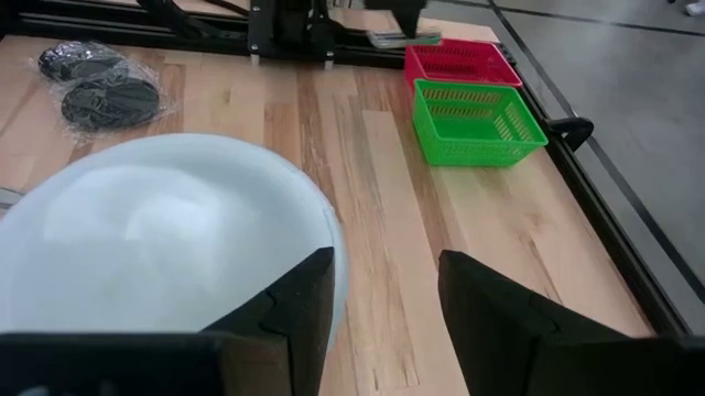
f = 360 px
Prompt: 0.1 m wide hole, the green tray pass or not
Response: nope

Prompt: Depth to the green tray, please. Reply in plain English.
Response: 0.523 m or so.

